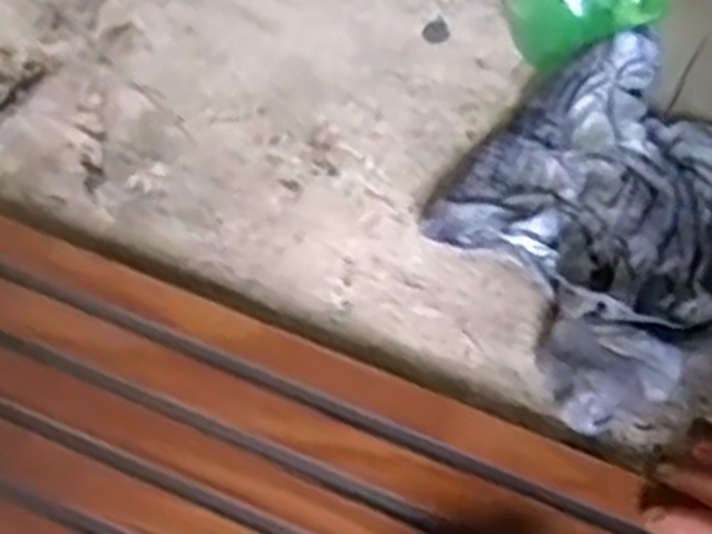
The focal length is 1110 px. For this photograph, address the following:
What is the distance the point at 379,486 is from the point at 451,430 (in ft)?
0.139

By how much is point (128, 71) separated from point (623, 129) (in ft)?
0.942

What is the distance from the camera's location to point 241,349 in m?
0.563

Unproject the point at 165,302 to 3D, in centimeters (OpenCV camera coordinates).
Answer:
(-9.1, 2.0, 58.3)

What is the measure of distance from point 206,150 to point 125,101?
60mm

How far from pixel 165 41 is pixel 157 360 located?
0.212m

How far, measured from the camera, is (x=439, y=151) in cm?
62.1

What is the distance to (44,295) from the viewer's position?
600mm

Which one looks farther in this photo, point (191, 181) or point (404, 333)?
point (191, 181)

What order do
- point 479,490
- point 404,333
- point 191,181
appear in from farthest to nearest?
point 191,181, point 404,333, point 479,490

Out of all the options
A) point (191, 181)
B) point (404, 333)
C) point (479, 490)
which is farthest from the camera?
point (191, 181)

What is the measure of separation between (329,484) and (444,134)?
8.28 inches

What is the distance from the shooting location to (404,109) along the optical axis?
2.096 ft

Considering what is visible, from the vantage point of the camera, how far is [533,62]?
62.4 cm

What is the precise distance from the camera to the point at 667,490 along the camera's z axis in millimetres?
488

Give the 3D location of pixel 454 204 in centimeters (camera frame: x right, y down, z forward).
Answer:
(5.2, -3.2, 58.5)

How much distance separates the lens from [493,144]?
1.986 feet

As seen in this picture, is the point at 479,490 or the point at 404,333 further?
the point at 404,333

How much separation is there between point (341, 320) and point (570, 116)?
0.536ft

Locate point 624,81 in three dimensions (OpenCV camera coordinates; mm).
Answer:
(145, -100, 598)

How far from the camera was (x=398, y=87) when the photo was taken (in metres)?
0.647

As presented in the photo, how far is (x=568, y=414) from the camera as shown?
52.2cm
